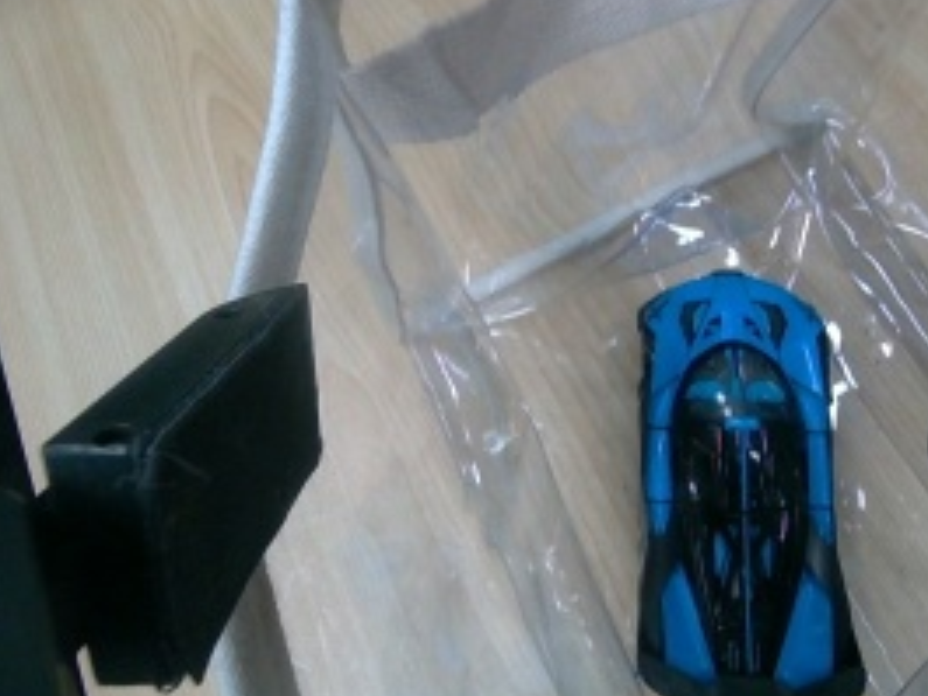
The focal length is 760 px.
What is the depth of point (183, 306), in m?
0.324
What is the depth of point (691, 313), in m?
0.283
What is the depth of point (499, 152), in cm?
33.6
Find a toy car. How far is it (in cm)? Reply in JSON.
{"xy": [747, 648], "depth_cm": 23.3}
